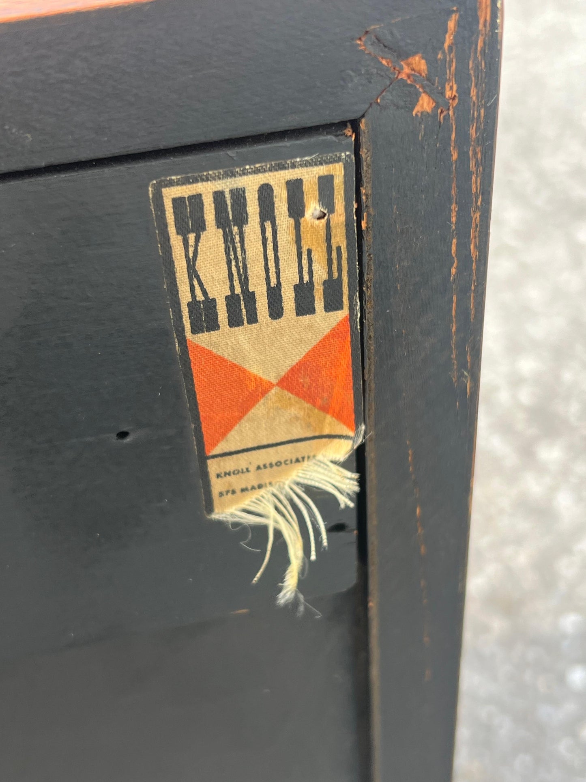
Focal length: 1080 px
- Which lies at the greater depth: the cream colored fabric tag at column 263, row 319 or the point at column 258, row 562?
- The point at column 258, row 562
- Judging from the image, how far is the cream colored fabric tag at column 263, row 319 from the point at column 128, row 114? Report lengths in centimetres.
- 3.7 centimetres
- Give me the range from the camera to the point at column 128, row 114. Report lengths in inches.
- 5.9 inches
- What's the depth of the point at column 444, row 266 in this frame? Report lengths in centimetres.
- 17.0 centimetres
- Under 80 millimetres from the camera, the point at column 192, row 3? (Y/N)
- N
